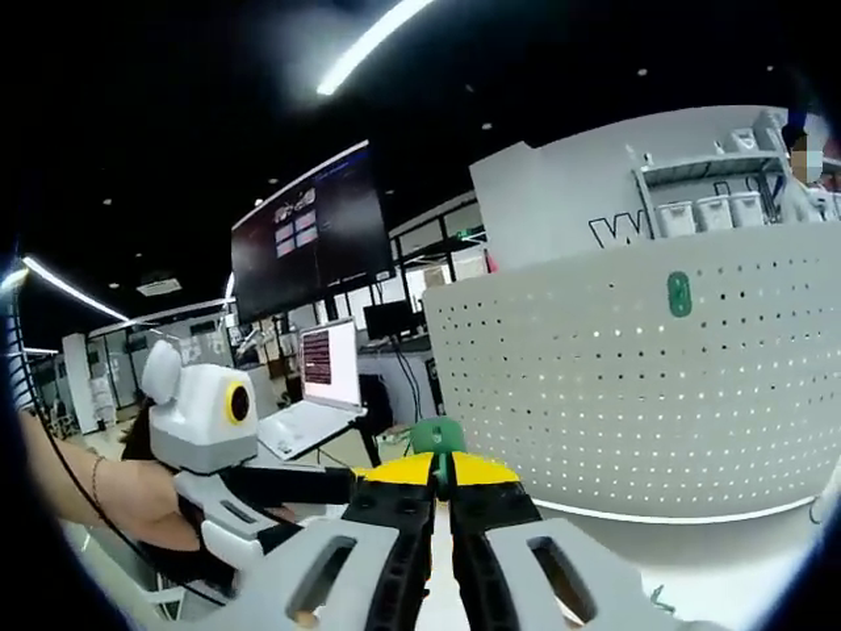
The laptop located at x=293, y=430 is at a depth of 62 centimetres.
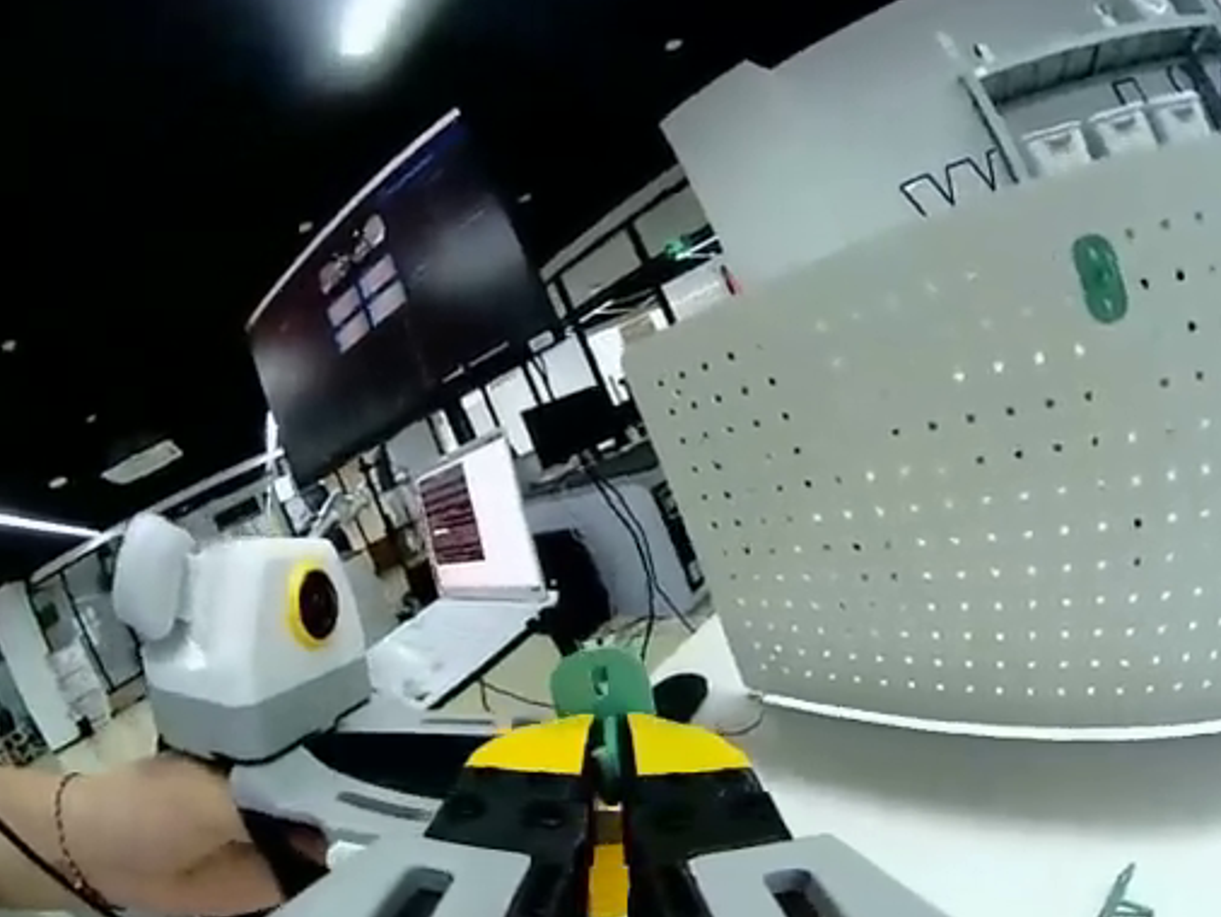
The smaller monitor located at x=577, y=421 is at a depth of 288 centimetres.
